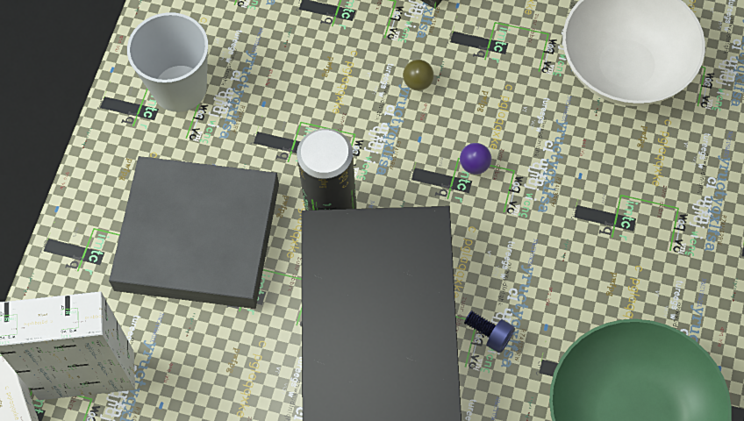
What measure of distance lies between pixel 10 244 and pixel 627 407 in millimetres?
1100

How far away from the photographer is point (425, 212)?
52.81 inches

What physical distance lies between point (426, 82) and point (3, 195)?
91.1cm

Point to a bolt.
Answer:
(491, 331)

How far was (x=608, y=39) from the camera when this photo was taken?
148.5 centimetres

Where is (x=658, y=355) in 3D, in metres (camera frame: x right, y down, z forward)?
(0.278, 0.141, 1.326)

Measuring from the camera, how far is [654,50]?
1.48 metres

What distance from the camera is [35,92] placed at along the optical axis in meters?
2.17

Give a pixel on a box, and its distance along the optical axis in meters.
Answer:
(195, 232), 1.371 meters

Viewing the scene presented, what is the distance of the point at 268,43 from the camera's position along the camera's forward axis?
1.50 m

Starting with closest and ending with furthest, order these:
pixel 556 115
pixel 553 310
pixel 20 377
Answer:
pixel 20 377 < pixel 553 310 < pixel 556 115

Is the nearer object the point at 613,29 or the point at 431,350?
the point at 431,350

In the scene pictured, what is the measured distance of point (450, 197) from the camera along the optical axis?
4.643ft

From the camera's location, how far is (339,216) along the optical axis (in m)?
1.34

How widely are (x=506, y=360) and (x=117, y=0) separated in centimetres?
116.6

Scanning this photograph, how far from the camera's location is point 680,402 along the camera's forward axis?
1.32 metres

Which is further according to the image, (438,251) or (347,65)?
(347,65)

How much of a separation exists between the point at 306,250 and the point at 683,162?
0.41 meters

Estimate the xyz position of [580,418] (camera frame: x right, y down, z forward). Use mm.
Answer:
(199, 199, 1307)
